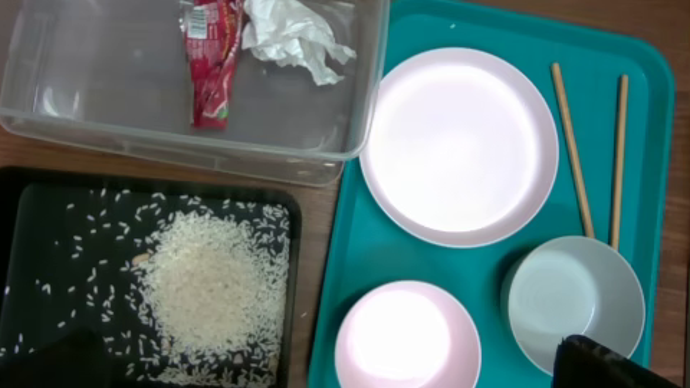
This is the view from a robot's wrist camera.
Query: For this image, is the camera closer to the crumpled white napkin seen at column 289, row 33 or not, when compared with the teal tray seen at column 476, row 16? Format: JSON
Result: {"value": true}
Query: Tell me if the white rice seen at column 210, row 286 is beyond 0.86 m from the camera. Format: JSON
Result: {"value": false}
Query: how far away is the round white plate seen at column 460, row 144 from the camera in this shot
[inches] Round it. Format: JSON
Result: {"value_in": 18}
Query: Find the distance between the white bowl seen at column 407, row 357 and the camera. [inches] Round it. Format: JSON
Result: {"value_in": 16}
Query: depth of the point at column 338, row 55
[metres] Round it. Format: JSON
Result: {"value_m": 0.42}
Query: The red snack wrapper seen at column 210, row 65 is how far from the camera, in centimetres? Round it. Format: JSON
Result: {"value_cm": 42}
